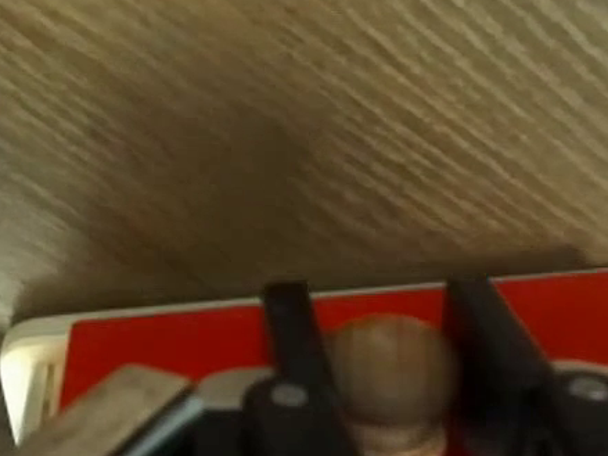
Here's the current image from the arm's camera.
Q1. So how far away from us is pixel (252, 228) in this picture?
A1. Close to 21.0 cm.

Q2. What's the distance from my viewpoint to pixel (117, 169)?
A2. It's roughly 20.1 cm from the lens.

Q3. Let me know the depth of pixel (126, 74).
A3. The depth is 19.1 cm.

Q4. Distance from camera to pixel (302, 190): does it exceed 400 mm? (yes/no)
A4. no

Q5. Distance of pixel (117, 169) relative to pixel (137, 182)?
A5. Roughly 0.5 cm.

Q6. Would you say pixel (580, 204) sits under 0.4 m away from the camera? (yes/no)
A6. yes

